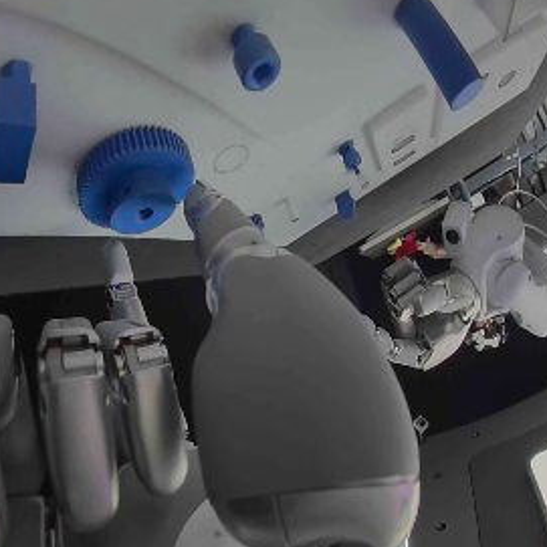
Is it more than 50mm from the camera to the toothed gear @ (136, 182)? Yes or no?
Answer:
Yes.
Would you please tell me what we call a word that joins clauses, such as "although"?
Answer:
A conjunction
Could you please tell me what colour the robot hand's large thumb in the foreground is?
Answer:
Grey
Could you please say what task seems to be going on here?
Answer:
Grasping or placing a part
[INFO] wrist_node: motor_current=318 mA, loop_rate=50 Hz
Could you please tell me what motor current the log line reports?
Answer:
318 mA
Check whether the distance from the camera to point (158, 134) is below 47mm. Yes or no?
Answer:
No.
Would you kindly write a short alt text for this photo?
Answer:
A grey robotic hand reaches toward a blue gear on a pale surface, with another robotic hand in the background.
